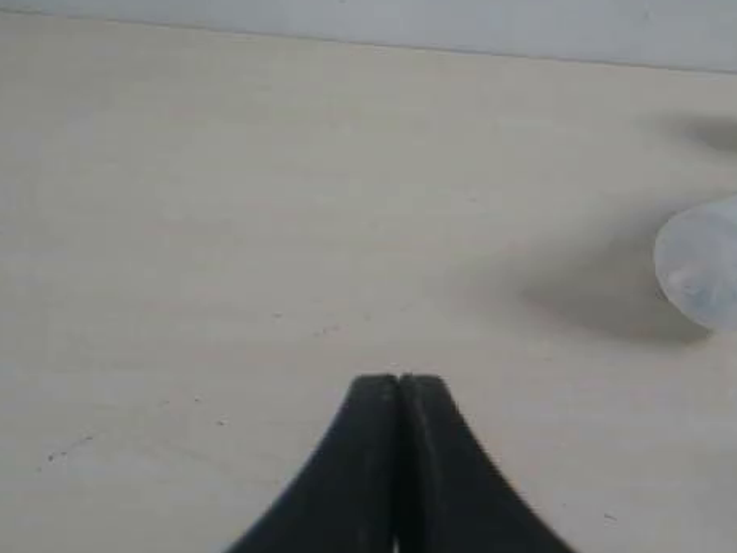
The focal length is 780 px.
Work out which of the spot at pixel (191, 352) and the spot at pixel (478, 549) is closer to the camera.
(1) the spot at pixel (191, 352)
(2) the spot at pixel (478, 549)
(2)
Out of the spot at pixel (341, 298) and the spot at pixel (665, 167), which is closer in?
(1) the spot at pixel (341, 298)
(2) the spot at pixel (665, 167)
(1)
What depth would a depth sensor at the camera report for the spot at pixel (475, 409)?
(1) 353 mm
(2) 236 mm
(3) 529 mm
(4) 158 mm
(1)
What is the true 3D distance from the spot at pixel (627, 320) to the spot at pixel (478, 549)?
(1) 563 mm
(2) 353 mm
(2)
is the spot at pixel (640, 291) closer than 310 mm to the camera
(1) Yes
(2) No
(2)
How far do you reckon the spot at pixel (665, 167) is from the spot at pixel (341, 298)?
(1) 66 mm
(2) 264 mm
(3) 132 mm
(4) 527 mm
(2)
